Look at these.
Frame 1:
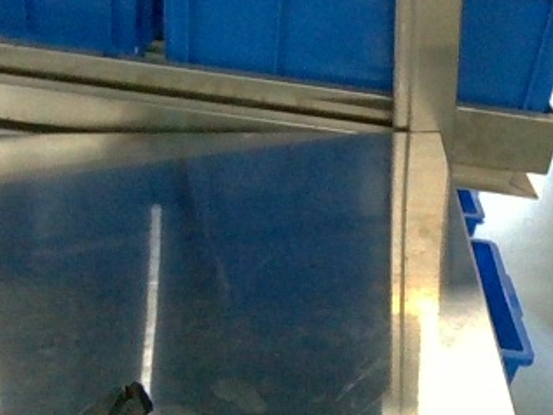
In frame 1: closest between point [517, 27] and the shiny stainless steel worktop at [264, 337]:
the shiny stainless steel worktop at [264, 337]
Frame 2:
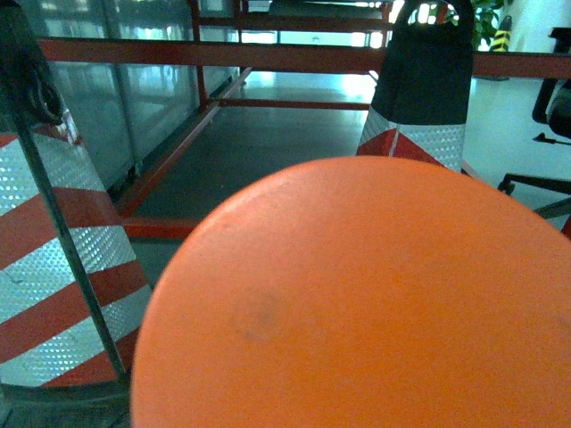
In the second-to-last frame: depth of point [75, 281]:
51.4 cm
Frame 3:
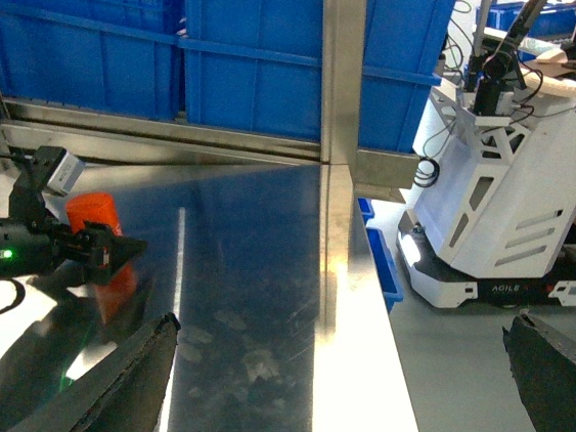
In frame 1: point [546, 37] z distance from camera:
76.3 cm
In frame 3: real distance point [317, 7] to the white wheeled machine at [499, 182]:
100.5 cm
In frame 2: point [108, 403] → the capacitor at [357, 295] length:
67.7 cm
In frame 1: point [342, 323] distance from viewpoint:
45.5 cm
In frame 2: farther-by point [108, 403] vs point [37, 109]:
16.5 cm
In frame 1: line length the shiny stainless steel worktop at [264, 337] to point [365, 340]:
6.5 cm
